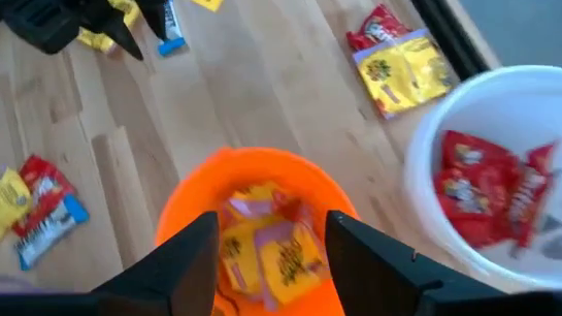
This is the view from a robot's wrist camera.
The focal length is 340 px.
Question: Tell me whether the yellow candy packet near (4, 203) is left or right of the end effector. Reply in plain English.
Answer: To center on the yellow candy packet near (4, 203), the arm must translate left.

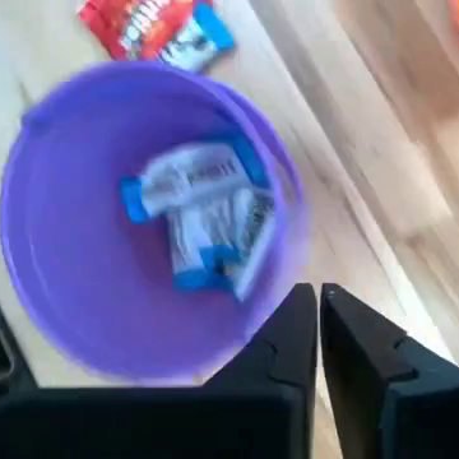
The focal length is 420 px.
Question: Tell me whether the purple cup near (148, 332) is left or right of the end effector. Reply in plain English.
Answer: To center on the purple cup near (148, 332), the arm must translate left.

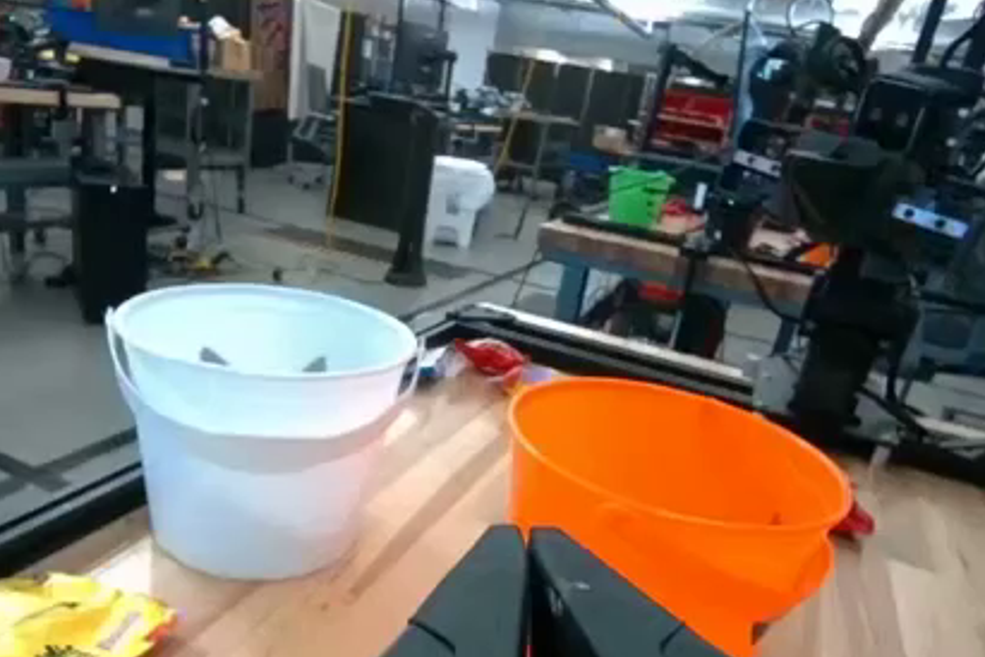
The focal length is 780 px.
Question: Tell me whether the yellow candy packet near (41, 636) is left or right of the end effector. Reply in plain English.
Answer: To center on the yellow candy packet near (41, 636), the arm must translate left.

